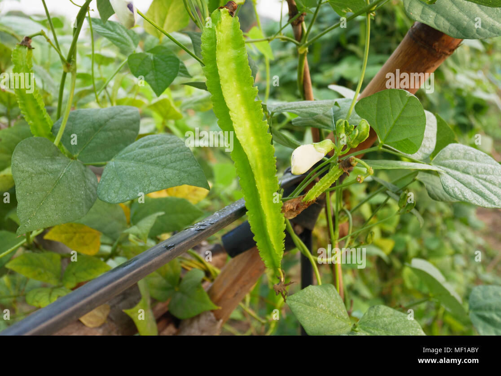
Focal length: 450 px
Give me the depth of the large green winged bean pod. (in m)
Looks like 0.280 metres.
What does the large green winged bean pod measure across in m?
I'd put it at 0.027 metres.
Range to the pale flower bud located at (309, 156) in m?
Around 0.284 metres.
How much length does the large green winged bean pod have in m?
It's about 0.170 metres long.
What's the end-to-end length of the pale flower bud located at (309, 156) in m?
Approximately 0.032 metres.
